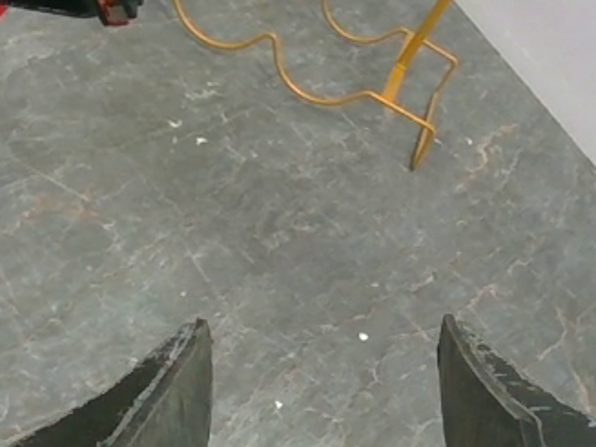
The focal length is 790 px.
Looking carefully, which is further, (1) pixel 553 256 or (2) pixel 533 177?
(2) pixel 533 177

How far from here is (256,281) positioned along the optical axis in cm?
56.3

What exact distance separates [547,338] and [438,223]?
13.8cm

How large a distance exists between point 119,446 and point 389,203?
613 millimetres

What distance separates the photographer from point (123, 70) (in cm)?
64.9

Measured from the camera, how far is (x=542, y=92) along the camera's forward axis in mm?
997

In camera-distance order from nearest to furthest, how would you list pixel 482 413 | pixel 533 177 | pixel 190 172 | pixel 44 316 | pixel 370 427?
pixel 482 413, pixel 44 316, pixel 370 427, pixel 190 172, pixel 533 177

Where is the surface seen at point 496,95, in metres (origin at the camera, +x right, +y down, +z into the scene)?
(0.232, -0.148, 0.913)

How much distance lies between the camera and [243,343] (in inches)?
20.57

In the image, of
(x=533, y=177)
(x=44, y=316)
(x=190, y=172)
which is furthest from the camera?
(x=533, y=177)

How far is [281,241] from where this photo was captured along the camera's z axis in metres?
0.601

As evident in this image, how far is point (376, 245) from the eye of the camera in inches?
25.44

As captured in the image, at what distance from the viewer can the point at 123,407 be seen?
10.2 centimetres

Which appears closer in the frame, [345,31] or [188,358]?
[188,358]

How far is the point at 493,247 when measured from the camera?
0.718 meters

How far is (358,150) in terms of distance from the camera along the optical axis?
72.3 cm

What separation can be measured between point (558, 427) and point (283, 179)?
56.0 cm

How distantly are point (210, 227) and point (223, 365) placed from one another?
0.382 feet

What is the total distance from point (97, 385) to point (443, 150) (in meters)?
0.452

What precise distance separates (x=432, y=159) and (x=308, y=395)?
32.7cm

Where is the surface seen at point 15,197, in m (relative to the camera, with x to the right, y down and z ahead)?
(-0.182, -0.016, 0.520)

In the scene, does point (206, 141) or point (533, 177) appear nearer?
point (206, 141)

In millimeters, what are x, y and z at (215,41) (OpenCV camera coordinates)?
(-74, -166, 731)
